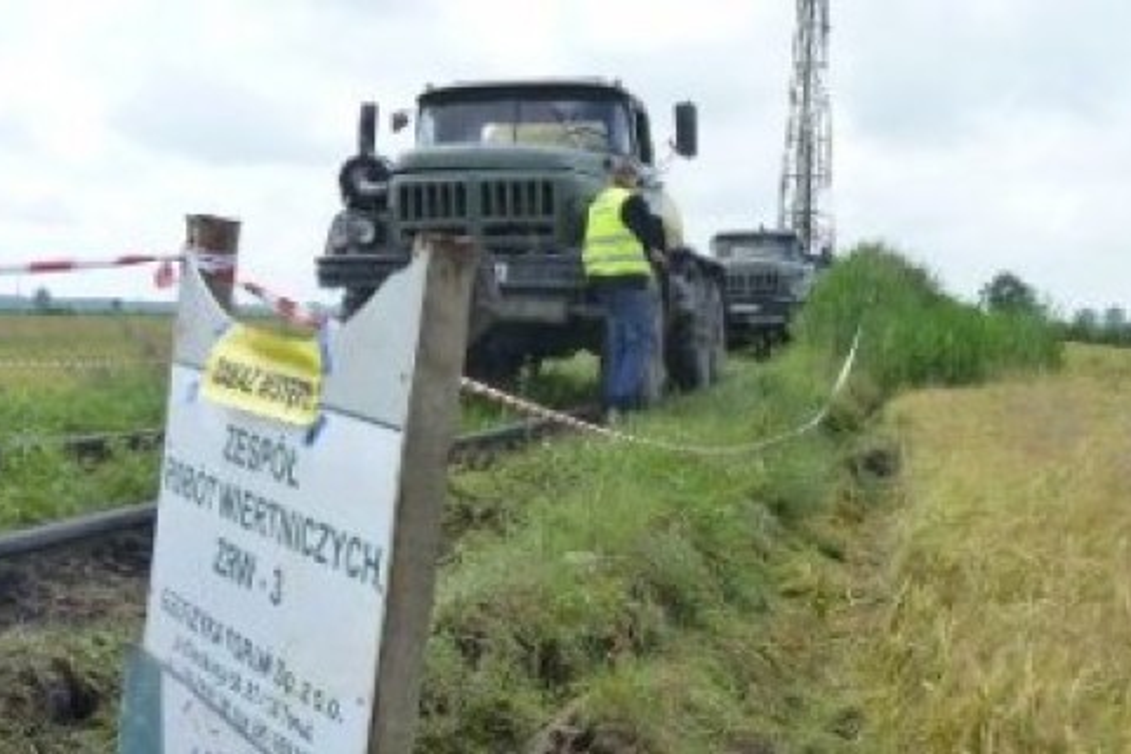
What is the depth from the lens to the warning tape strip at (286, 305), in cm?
322.9
